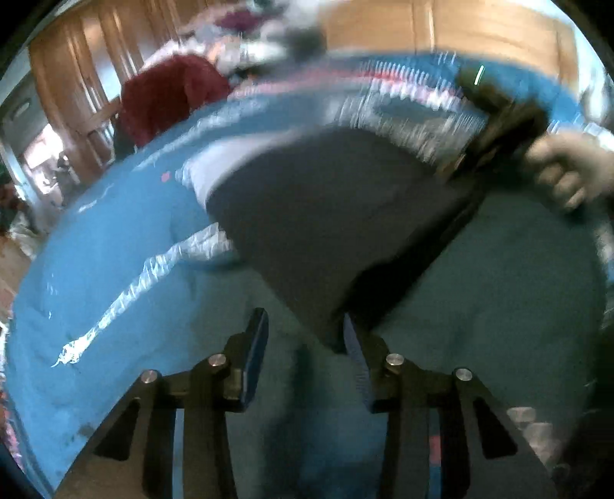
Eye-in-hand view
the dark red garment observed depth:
93.8 cm.
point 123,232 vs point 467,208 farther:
Point 123,232.
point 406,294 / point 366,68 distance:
78.1 cm.
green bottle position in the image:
No green bottle in this image.
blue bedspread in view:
Yep.
